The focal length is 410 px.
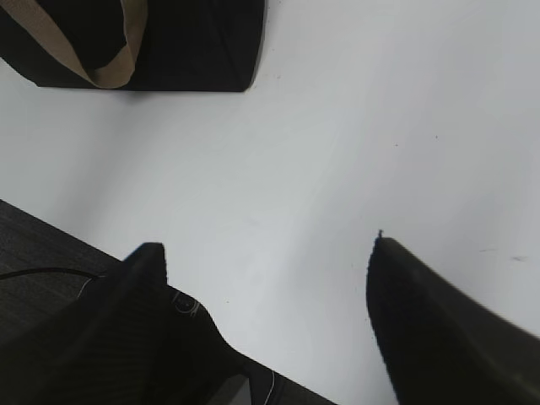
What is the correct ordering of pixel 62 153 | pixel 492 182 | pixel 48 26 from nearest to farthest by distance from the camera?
pixel 48 26 → pixel 492 182 → pixel 62 153

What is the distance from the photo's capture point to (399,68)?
16.47 inches

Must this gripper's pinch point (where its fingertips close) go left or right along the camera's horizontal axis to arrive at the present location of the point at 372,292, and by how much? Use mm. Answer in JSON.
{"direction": "right", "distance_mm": 29}

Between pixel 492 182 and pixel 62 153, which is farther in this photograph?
pixel 62 153

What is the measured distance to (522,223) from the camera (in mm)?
380

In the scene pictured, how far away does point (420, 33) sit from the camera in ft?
1.381

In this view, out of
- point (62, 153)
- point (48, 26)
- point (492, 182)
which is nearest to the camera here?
point (48, 26)

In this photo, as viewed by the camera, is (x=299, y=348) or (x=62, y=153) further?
(x=62, y=153)

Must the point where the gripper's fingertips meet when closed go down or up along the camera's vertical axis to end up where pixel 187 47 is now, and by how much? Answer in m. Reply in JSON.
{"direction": "up", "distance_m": 0.145}

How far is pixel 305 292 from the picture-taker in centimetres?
39.7

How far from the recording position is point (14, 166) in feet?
1.510

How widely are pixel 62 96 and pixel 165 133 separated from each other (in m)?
0.131

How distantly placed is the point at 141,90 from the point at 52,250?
102.8 cm

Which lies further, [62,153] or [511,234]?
[62,153]

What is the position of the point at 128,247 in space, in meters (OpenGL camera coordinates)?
(-0.148, -0.062, -0.428)

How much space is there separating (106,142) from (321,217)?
0.800 ft

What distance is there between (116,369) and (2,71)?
1.687 ft

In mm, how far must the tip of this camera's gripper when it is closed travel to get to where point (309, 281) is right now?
287

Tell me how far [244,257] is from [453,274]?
0.196m

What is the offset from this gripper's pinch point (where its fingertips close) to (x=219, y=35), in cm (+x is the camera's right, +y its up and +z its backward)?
(-4.2, 15.0, -22.2)

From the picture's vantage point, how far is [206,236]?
16.48 inches

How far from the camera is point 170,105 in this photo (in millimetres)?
446

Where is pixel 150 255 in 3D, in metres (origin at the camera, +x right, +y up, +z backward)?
(-0.031, -0.017, -0.106)

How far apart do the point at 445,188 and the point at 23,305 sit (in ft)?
4.274

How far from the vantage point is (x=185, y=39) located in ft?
1.138

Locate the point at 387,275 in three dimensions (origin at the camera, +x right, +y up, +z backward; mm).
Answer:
(29, -22, -103)

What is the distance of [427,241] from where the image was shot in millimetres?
389
